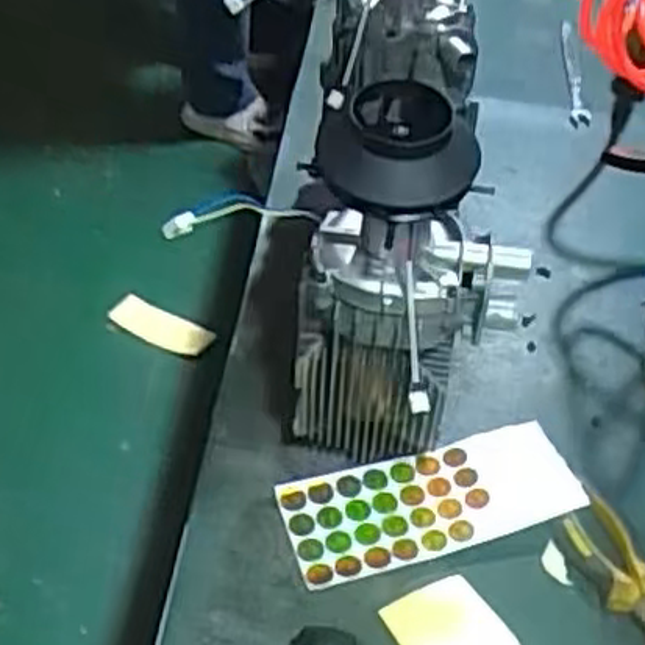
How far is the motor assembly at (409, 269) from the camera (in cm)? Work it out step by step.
Opposite edges: (419, 79), (375, 460)
Actual span ≈ 29.0 cm
Apparent span = √((419 − 375)² + (460 − 79)²) = 384 px
Focal length ≈ 1040 px
Depth = focal length × actual span / apparent span = 1040 × 29.0 / 384 = 78.5 cm
